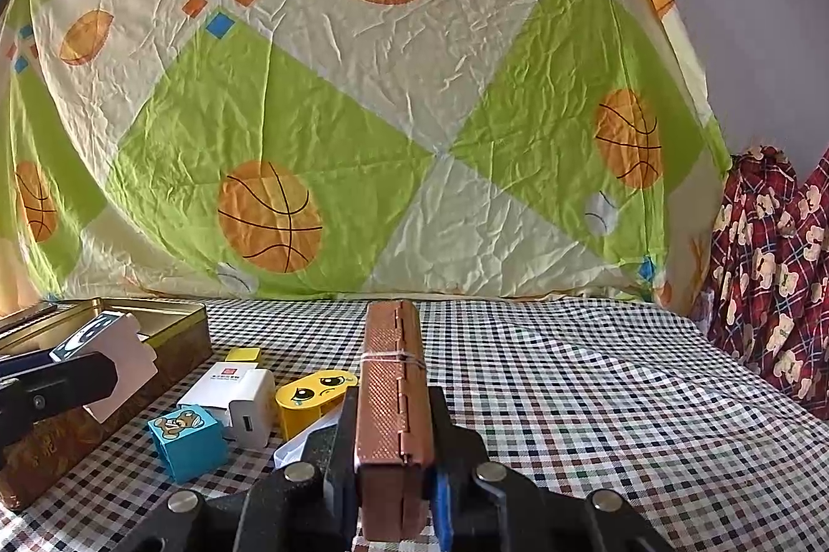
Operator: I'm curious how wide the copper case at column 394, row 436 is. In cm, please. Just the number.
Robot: 1.8
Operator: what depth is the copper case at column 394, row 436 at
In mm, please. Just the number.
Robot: 85
